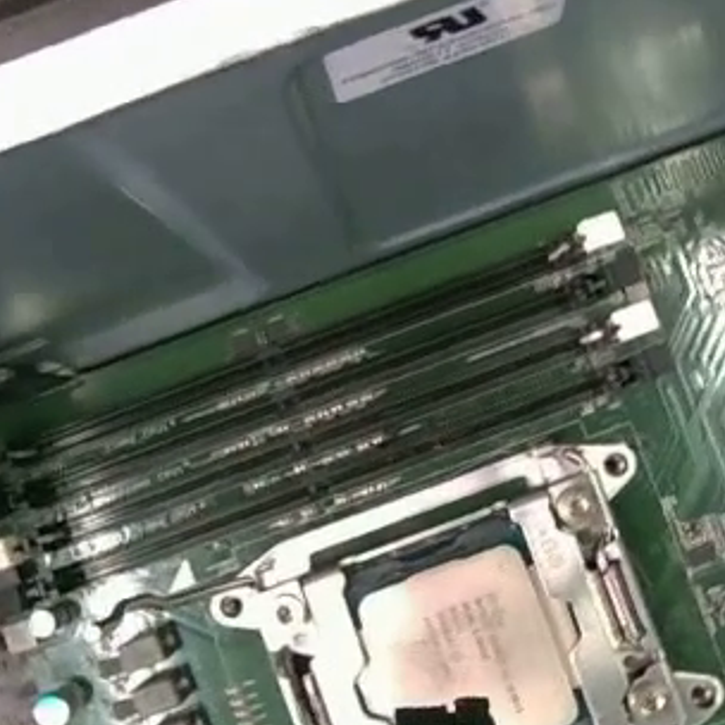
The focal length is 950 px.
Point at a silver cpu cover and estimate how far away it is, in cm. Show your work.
Position in the image: (487, 583)
Edges: (297, 719), (639, 592)
Size in pixels = √((639 − 297)² + (719 − 592)²) = 365 px
Physical size ≈ 8.2 cm
Distance = focal length × physical size / size in pixels = 950 × 8.2 / 365 = 21.3 cm
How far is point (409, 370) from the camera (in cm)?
21.8
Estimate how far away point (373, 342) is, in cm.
21.9
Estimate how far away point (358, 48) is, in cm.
10.6
